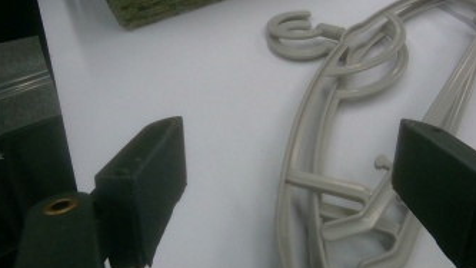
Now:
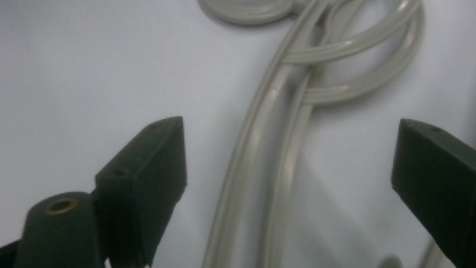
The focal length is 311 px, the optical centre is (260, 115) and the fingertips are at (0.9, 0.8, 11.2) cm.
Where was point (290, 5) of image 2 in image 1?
[325, 48]
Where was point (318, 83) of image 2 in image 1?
[342, 88]
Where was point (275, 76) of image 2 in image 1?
[317, 82]
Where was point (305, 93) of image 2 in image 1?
[334, 93]
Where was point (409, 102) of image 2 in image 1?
[400, 104]
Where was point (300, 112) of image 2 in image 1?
[331, 104]
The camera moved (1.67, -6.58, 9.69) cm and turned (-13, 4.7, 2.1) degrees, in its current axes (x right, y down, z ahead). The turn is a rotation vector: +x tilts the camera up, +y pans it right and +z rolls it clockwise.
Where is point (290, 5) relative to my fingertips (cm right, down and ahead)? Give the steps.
Match in image 1: (325, 48)
Lens distortion: small
Corrected for the turn = (325, 48) rotated by (13, -4.7, -2.1) degrees = (299, -32)
Parallax in y = -32 - 5 = -37 px
Pixels from centre = -32 - 115 = -147 px
Depth = (focal length * move down - pixels from centre * move ahead) / parallax = (311 * (-6.58) - (-147) * 9.69) / (-37) = (-2046.38 - (-1424.43)) / (-37) = -621.95 / (-37) = 16.8 cm
Right of the camera = (x - centre x) * depth / focal length = (290 - 260) * 16.8 / 311 = 1.6 cm
Down from the camera = (y - centre y) * depth / focal length = (5 - 115) * 16.8 / 311 = -5.9 cm
From the fingertips = (right, down, depth) - fingertips = (1.6, -5.9, 16.8) - (0.9, 0.8, 11.2) = (0.7, -6.7, 5.6) cm
Would the fingertips close on that exact spot? no
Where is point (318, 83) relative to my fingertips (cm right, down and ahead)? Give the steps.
Match in image 1: (342, 88)
Lens distortion: small
Corrected for the turn = (342, 88) rotated by (13, -4.7, -2.1) degrees = (316, 13)
Parallax in y = 13 - 83 = -70 px
Pixels from centre = 13 - 115 = -102 px
Depth = (focal length * move down - pixels from centre * move ahead) / parallax = (311 * (-6.58) - (-102) * 9.69) / (-70) = (-2046.38 - (-988.38)) / (-70) = -1058 / (-70) = 15.1 cm
Right of the camera = (x - centre x) * depth / focal length = (318 - 260) * 15.1 / 311 = 2.8 cm
Down from the camera = (y - centre y) * depth / focal length = (83 - 115) * 15.1 / 311 = -1.6 cm
From the fingertips = (right, down, depth) - fingertips = (2.8, -1.6, 15.1) - (0.9, 0.8, 11.2) = (1.9, -2.4, 3.9) cm
Would the fingertips close on that exact spot? no
